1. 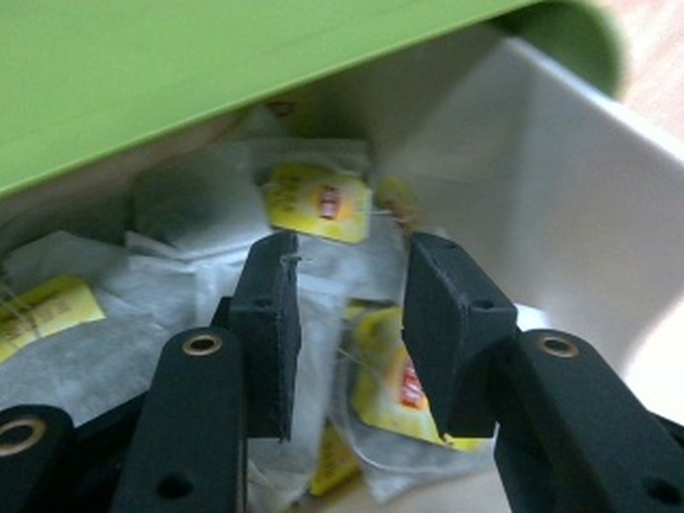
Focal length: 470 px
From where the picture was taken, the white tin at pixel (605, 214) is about 0.09 m away.
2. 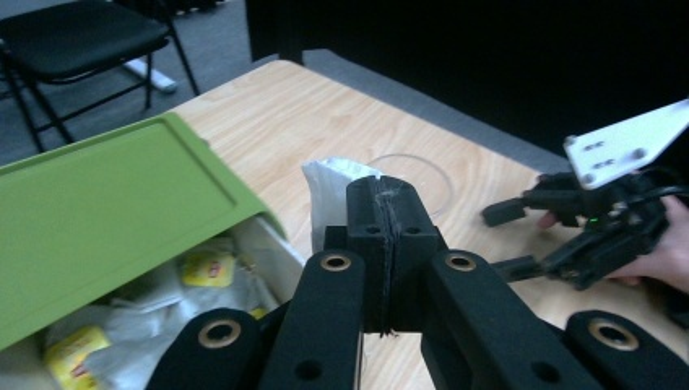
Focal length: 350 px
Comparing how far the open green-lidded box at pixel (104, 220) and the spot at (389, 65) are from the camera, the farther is the spot at (389, 65).
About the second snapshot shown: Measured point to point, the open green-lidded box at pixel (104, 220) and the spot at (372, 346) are 0.21 m apart.
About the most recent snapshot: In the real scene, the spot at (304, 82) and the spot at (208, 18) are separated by 2.09 m, point to point.
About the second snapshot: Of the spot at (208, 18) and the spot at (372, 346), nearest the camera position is the spot at (372, 346).
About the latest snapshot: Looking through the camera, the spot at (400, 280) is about 0.08 m away.
